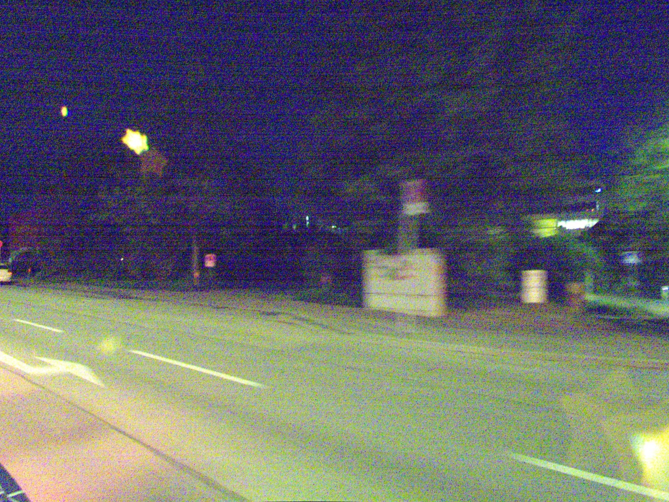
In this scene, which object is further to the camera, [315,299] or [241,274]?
[241,274]

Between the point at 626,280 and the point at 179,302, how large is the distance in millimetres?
46608

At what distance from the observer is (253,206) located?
823 inches

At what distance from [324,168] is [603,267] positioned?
17416 millimetres

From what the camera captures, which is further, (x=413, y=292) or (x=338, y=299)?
(x=338, y=299)

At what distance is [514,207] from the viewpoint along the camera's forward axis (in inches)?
470

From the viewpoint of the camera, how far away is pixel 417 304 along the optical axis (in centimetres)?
1117

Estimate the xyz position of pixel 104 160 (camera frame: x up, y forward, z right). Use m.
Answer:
(5.55, 25.56, -14.50)

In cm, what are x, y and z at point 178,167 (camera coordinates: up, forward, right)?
(356, 1792, -684)

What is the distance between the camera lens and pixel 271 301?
47.5 feet

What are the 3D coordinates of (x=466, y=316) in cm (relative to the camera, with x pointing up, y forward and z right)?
(-165, 1106, 342)

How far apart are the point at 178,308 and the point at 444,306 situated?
824 cm

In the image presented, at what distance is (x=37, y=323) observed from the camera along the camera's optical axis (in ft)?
31.6

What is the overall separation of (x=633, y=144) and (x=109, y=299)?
20.9 metres

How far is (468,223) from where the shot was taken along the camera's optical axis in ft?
34.4

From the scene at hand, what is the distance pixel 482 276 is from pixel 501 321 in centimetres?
153

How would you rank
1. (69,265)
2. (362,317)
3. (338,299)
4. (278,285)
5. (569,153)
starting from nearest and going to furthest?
(362,317) < (569,153) < (338,299) < (278,285) < (69,265)

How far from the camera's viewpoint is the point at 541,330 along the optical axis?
9.48 meters

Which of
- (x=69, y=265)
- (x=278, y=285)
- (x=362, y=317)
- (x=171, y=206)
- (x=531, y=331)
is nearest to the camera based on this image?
(x=531, y=331)

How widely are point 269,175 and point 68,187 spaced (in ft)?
50.7

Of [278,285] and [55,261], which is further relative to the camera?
[55,261]

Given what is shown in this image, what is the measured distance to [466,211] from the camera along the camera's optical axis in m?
11.2

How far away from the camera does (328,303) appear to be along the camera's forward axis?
13.3 metres
